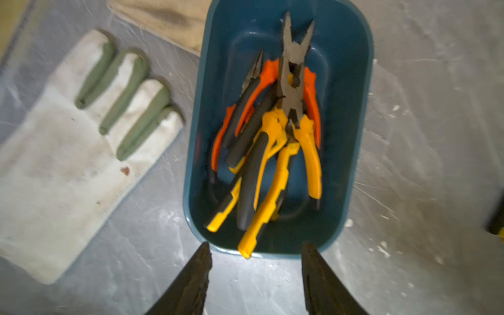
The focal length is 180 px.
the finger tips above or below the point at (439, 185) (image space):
below
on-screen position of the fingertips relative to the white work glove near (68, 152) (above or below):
below
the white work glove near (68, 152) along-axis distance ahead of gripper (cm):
11.5
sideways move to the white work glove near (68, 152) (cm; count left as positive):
21.0
